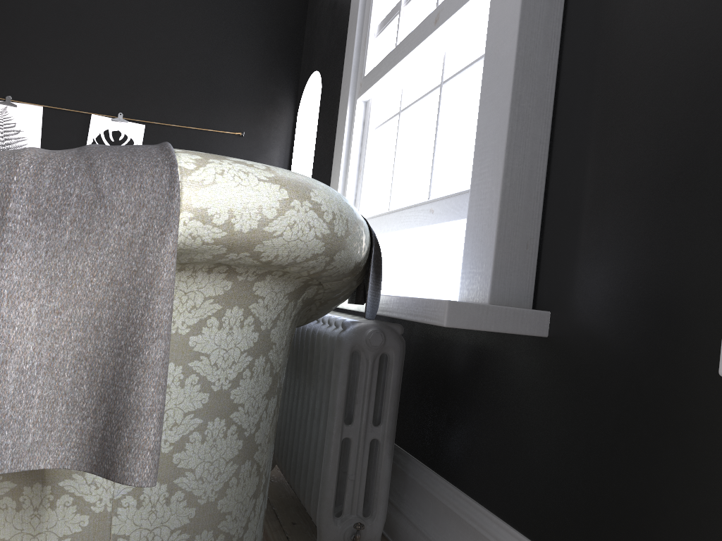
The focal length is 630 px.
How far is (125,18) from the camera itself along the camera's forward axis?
5.00 metres

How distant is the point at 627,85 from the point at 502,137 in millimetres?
342

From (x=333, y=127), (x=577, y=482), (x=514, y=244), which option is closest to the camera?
(x=577, y=482)

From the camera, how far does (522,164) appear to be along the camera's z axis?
1.67 meters

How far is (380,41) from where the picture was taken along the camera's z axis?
302 cm

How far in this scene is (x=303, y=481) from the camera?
7.51 feet

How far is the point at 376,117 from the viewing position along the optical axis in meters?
3.12

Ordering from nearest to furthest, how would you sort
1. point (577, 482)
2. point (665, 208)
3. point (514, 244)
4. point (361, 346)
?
1. point (665, 208)
2. point (577, 482)
3. point (514, 244)
4. point (361, 346)

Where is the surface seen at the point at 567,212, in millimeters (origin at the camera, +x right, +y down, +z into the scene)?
(528, -181, 1600)

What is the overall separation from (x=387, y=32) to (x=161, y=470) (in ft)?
7.73

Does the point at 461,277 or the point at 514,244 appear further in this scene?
the point at 461,277

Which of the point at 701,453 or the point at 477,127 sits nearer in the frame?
the point at 701,453

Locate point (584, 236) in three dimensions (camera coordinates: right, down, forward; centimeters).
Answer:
(55, -11, 152)

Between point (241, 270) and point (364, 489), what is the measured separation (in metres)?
1.13

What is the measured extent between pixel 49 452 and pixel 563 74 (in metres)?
1.50

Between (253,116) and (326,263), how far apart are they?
4319mm

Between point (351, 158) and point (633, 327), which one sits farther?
point (351, 158)

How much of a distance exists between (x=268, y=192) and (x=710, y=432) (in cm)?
90

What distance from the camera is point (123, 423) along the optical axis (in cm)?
97

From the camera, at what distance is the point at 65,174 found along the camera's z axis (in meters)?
0.95

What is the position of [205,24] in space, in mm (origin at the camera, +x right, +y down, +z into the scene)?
(-1290, -2149, 5188)

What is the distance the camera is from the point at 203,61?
17.0ft

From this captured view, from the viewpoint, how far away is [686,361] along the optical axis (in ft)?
3.92
